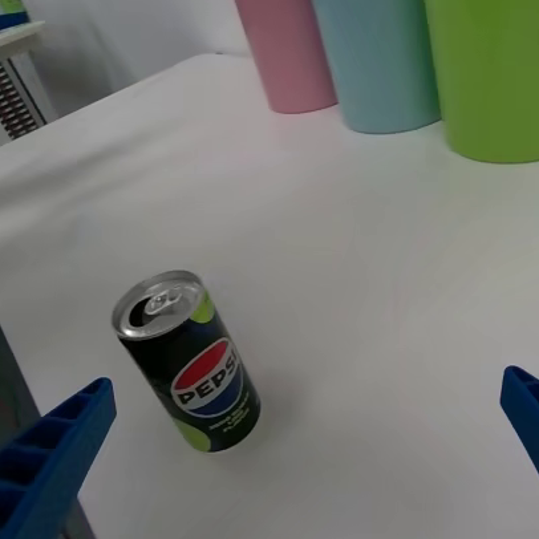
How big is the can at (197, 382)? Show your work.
Actual size ≈ 11.1 cm
Opposite edges: (145, 281), (230, 446)
Size in pixels = √((230 - 145)² + (446 - 281)²) = 186 px
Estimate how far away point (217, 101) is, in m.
0.874
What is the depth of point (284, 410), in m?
0.324
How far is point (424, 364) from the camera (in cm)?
32.5
